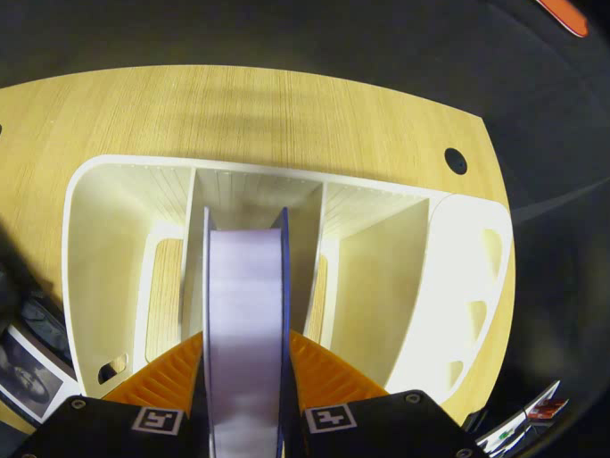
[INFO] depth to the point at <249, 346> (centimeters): 10.8
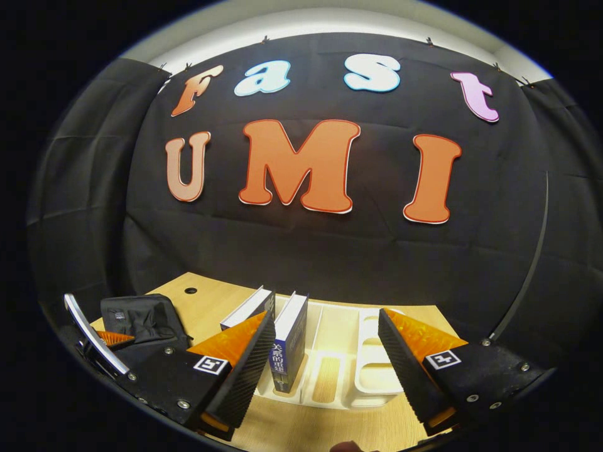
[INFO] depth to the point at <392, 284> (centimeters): 60.5
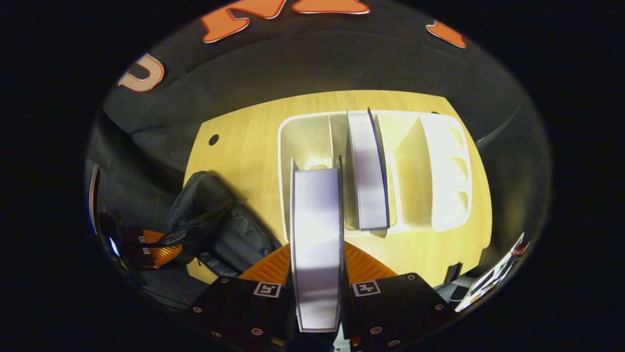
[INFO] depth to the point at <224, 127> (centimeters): 54.1
